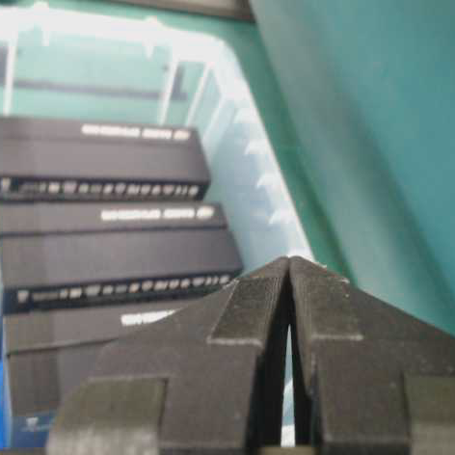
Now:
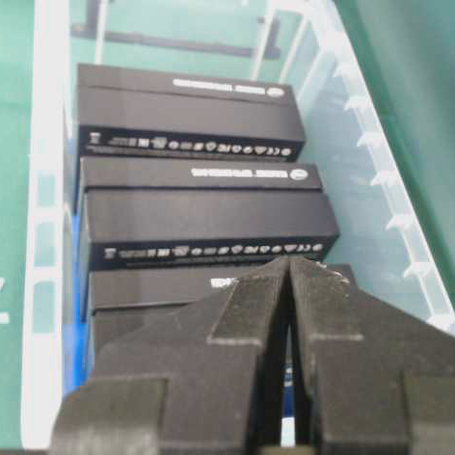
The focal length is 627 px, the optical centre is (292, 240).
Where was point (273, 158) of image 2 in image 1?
[180, 198]
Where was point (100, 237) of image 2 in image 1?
[13, 282]
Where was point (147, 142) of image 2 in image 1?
[57, 187]
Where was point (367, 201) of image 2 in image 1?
[267, 237]
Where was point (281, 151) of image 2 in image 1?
[188, 191]
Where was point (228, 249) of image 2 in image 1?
[139, 286]
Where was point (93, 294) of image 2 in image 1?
[6, 337]
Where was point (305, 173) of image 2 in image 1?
[210, 212]
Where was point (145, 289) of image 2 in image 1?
[58, 330]
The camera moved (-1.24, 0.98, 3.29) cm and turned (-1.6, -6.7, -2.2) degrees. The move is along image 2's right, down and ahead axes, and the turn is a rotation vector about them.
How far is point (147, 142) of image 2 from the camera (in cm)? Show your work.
Match in image 1: (57, 187)
Lens distortion: small
With the camera's turn undone = (57, 187) rotated by (1.6, 6.7, 2.2) degrees = (139, 164)
Parallax in y = 164 - 142 = 22 px
Pixels from centre = 164 - 240 = -76 px
Depth = (focal length * move down - pixels from centre * move ahead) / parallax = (627 * 0.98 - (-76) * 3.29) / 22 = (614.46 - (-250.04)) / 22 = 864.5 / 22 = 39.3 cm
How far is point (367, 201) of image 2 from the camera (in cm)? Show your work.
Match in image 1: (267, 237)
Lens distortion: small
With the camera's turn undone = (267, 237) rotated by (1.6, 6.7, 2.2) degrees = (341, 220)
Parallax in x = 341 - 367 = -26 px
Pixels from centre = 341 - 292 = 49 px
Depth = (focal length * move right - pixels from centre * move ahead) / parallax = (627 * (-1.24) - 49 * 3.29) / (-26) = (-777.48 - 161.21) / (-26) = -938.69 / (-26) = 36.1 cm
